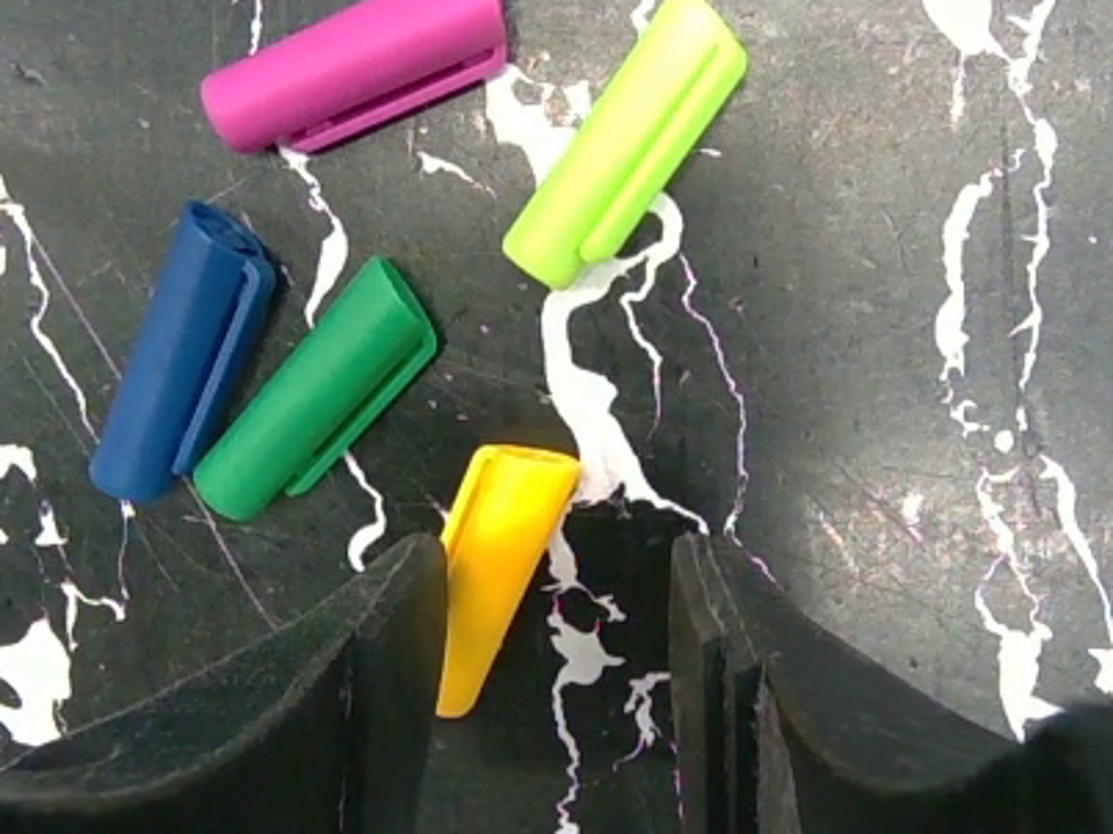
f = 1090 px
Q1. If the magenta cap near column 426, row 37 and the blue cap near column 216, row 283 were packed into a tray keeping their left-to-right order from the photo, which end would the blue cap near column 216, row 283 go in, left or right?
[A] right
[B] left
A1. [B] left

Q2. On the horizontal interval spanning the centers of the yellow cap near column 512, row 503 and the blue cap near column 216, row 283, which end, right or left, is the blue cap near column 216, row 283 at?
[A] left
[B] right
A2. [A] left

